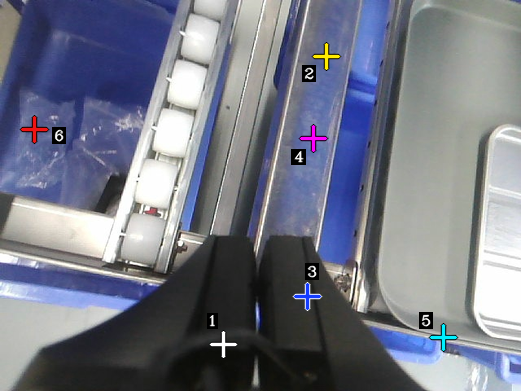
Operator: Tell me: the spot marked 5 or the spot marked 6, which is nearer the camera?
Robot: spot marked 5
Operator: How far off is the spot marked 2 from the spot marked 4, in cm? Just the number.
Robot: 6.5
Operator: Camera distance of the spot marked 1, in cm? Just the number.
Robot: 6.7
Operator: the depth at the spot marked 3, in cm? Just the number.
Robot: 8.6
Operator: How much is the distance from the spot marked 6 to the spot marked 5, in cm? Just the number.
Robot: 71.9
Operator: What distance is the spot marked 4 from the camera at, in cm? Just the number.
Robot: 27.3
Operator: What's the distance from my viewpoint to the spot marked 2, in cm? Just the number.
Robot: 29.1
